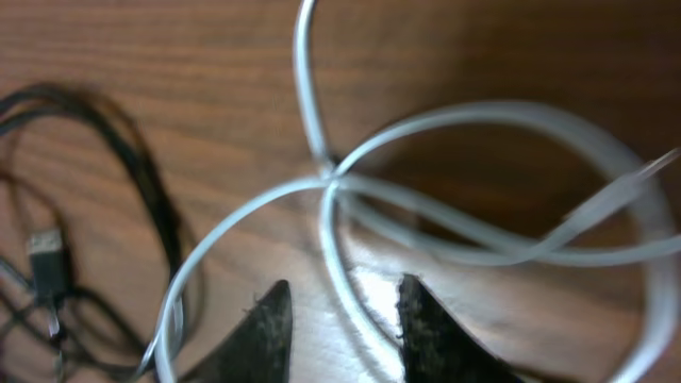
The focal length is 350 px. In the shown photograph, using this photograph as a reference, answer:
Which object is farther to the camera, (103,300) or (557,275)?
(103,300)

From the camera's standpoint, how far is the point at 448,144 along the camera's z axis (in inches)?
3.96

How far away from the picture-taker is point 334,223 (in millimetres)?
119

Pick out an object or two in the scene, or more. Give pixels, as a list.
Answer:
- white cable [511, 109]

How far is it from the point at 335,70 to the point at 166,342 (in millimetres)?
147

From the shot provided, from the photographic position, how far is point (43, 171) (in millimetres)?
170

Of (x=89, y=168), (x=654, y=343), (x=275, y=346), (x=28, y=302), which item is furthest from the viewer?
(x=28, y=302)

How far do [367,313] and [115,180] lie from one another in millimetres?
124

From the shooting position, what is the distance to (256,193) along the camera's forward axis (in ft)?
0.419

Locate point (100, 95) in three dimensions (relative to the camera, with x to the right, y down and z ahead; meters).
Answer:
(-0.101, -0.040, 0.145)

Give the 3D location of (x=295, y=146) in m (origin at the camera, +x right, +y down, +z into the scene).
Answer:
(-0.014, -0.015, 0.118)

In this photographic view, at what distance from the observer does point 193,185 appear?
0.138 m

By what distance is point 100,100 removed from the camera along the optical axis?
146mm

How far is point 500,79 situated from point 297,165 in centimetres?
6.7

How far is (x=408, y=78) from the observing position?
0.101m

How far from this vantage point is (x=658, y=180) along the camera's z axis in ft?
0.279

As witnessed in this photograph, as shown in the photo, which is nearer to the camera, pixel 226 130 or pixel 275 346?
pixel 275 346

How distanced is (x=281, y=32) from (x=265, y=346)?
3.69 inches
